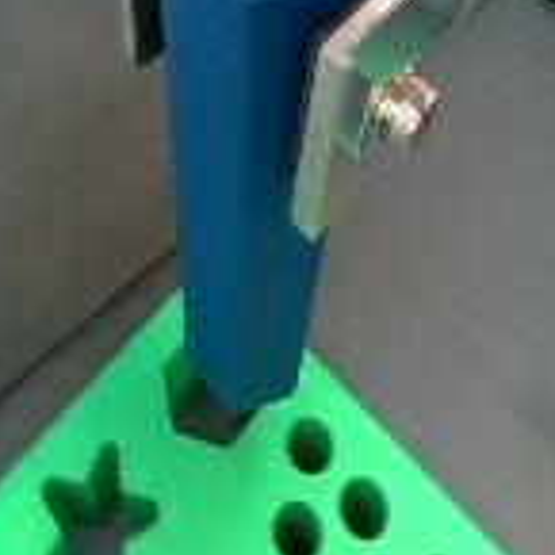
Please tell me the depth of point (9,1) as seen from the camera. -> 321 millimetres
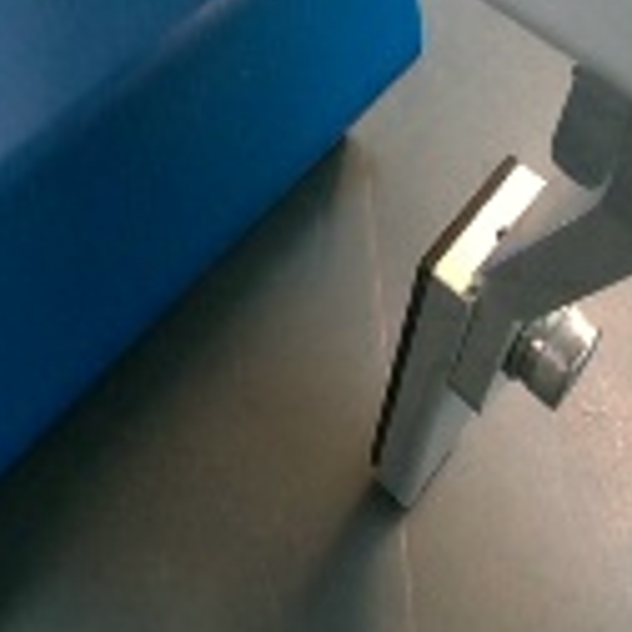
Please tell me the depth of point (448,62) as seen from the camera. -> 198 millimetres
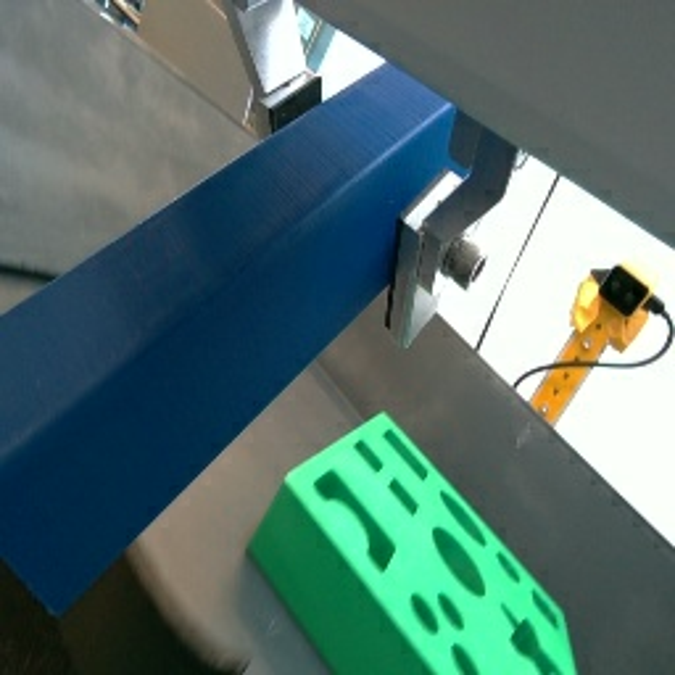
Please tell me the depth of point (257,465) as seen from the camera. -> 343 millimetres
